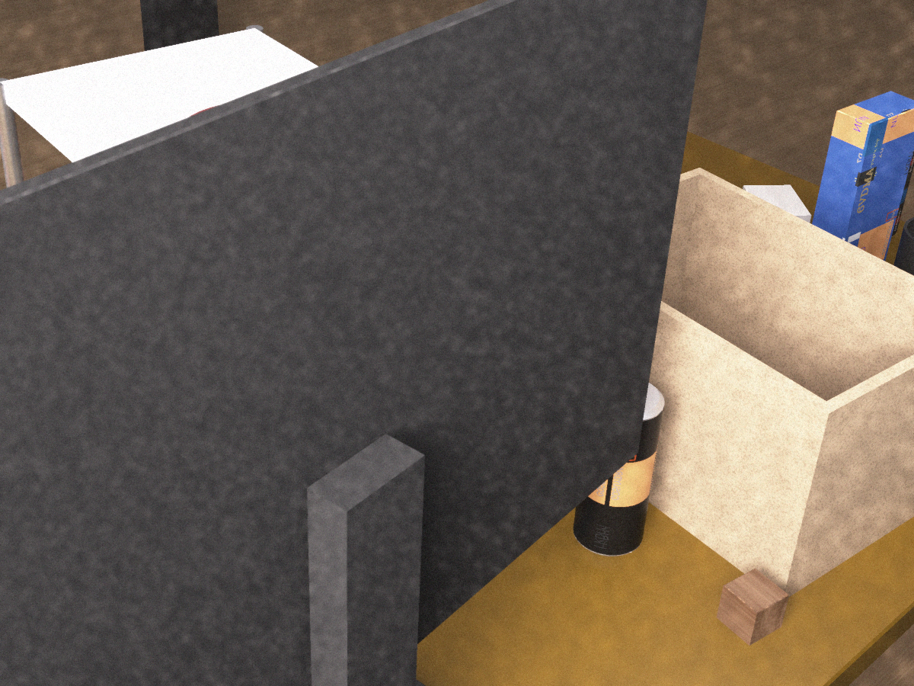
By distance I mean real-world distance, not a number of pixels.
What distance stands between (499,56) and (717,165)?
1002mm

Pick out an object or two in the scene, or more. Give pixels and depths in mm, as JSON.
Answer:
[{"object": "cube", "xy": [752, 606], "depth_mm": 910}]

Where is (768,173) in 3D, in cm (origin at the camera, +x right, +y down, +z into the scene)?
(36.4, -19.8, 155.0)

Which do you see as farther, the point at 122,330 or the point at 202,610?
the point at 202,610

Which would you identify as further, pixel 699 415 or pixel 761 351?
pixel 761 351

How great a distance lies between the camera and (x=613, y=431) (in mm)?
877

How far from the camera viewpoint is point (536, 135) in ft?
2.153

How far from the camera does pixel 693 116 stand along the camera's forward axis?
369.1 centimetres

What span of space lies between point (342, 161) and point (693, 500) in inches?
21.57

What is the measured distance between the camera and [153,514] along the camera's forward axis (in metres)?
0.534

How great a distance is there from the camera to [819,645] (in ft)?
3.038

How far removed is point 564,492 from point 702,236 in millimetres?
404

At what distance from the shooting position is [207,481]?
0.554 meters

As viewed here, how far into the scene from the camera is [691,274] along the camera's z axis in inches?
47.33

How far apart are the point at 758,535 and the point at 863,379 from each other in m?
0.201

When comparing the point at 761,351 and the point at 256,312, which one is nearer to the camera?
the point at 256,312

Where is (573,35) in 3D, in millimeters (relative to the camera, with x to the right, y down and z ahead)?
(57, -150, 648)

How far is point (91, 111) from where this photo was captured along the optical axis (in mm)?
895
